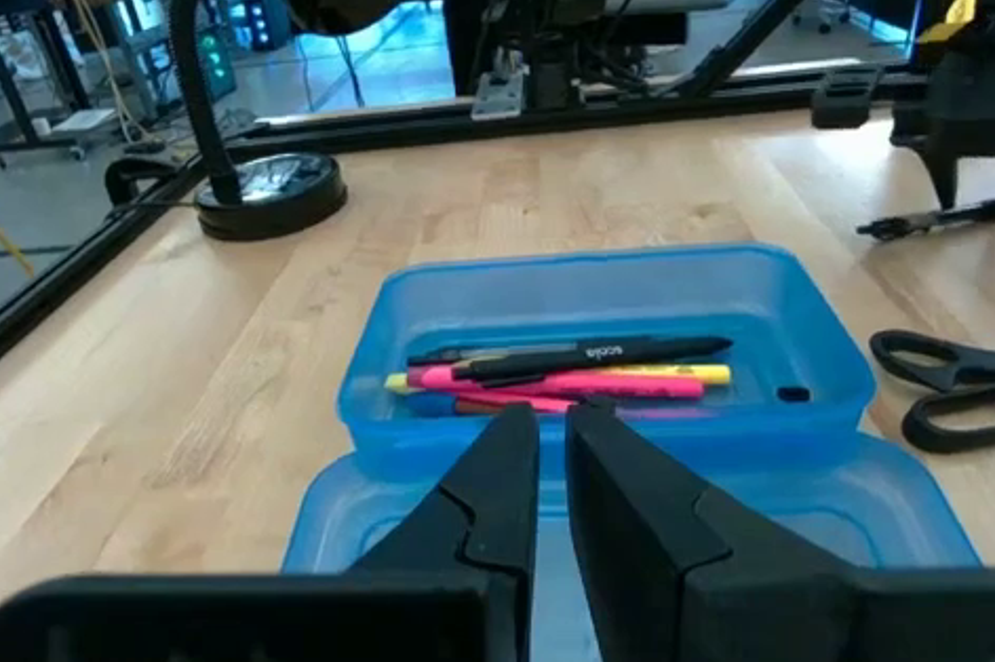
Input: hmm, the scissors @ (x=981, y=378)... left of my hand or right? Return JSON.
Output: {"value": "right"}
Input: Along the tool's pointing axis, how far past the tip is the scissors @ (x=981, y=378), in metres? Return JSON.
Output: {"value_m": 0.174}
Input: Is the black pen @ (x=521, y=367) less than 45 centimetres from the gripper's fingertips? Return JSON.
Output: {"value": true}
